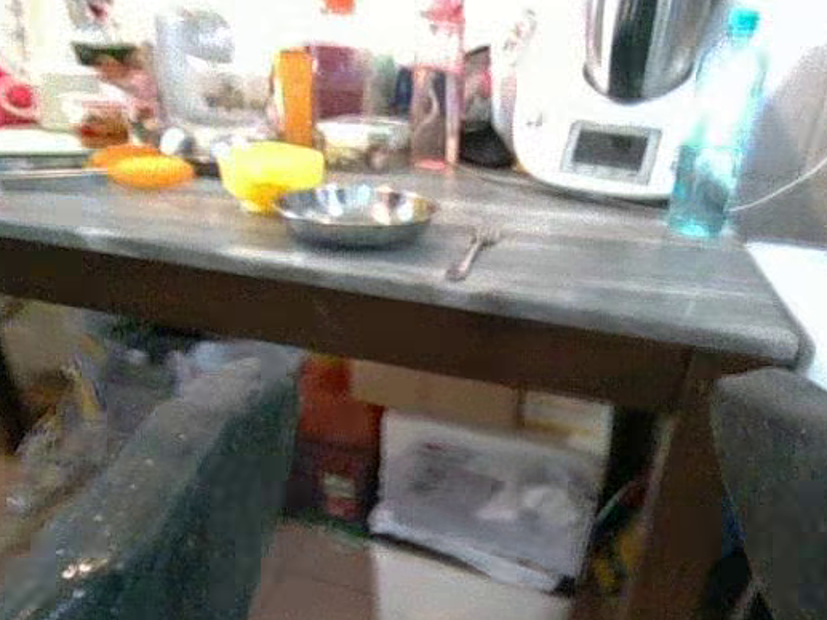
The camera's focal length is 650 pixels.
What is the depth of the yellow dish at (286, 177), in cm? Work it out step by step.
True size ≈ 9.8 cm
Edges: (221, 177), (322, 177)
Size in the image = 322 - 221 = 101 px
Distance from the camera = focal length × true size / size in the image = 650 × 9.8 / 101 = 63.1 cm
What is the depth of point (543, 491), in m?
0.988
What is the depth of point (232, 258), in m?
0.541
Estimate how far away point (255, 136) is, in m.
0.824
